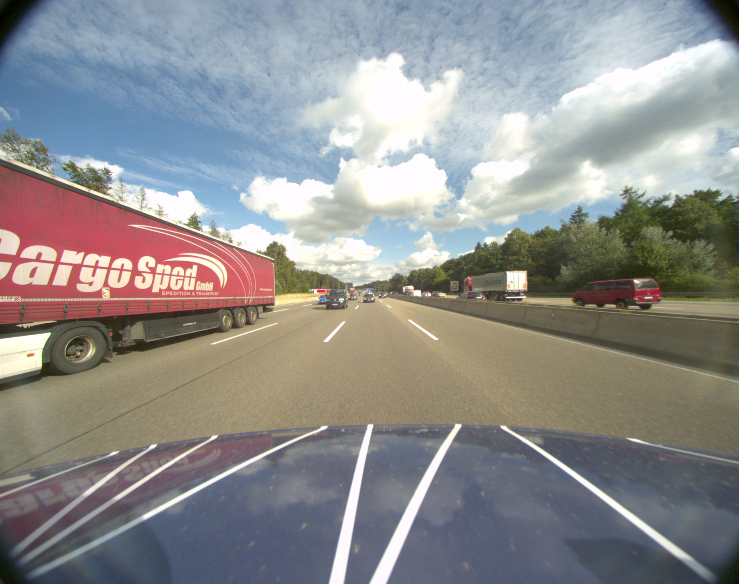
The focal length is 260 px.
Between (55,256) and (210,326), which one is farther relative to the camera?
(210,326)

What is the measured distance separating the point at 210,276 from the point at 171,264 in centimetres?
207

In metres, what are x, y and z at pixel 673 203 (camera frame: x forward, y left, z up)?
(50.29, -58.57, 17.66)

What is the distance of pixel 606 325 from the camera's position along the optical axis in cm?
716

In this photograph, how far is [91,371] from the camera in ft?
18.8

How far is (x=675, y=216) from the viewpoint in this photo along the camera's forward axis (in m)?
39.8

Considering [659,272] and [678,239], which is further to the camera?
[678,239]

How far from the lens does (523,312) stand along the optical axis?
1113 centimetres

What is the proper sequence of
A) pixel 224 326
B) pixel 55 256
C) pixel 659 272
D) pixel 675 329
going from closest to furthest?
pixel 55 256 < pixel 675 329 < pixel 224 326 < pixel 659 272

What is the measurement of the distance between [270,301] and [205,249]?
6.55 m

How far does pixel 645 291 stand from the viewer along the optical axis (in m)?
15.1

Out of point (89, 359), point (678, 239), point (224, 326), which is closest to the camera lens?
point (89, 359)

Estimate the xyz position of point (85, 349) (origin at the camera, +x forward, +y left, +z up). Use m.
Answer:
(5.88, 6.48, -1.23)

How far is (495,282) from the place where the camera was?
34.2m

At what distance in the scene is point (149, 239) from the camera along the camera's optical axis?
737 cm

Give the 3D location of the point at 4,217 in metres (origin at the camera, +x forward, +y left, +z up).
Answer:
(4.43, 6.25, 1.32)

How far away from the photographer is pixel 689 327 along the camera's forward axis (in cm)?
531

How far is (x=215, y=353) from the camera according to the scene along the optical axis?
773cm

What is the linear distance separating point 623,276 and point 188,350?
161 feet

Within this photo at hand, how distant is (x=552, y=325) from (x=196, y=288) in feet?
41.9

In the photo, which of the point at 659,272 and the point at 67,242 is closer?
the point at 67,242

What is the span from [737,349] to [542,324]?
5.21 meters

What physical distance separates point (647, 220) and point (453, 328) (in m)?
54.5
